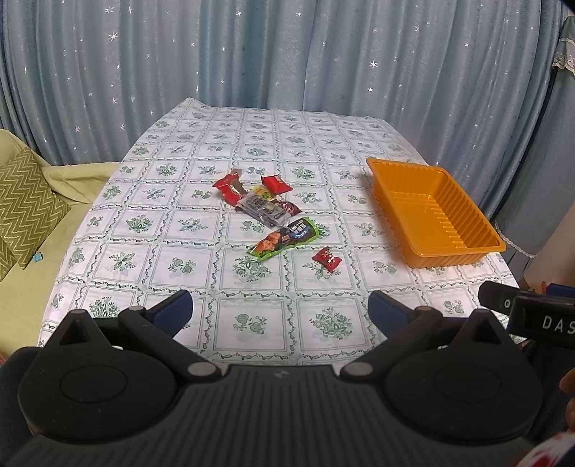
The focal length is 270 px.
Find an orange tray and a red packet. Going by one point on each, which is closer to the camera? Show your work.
Orange tray: pixel (440, 227), depth ≈ 48.7 cm
Red packet: pixel (324, 257), depth ≈ 39.1 cm
Comparison: 39.1 < 48.7
Answer: red packet
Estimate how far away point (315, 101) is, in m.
0.94
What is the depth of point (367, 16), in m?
0.71
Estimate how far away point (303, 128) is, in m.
0.78
